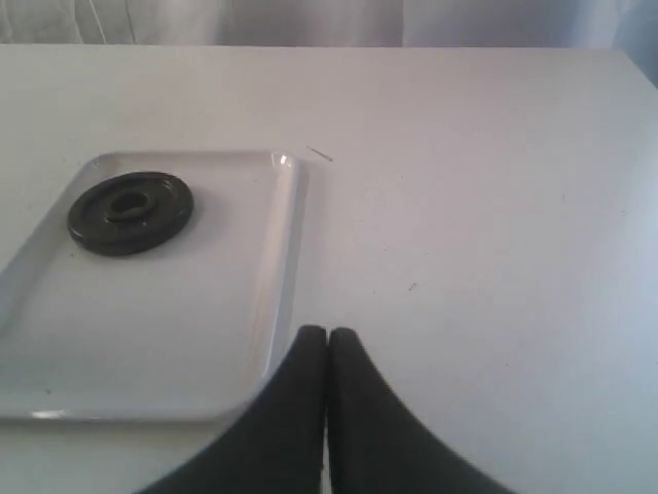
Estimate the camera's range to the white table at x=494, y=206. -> approx. 37.5 cm
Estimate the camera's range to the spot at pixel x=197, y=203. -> approx. 40.2 cm
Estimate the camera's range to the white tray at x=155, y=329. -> approx. 30.4 cm
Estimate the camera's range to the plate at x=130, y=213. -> approx. 36.8 cm
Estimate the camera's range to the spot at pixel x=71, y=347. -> approx. 29.8 cm
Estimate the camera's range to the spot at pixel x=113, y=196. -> approx. 39.3 cm
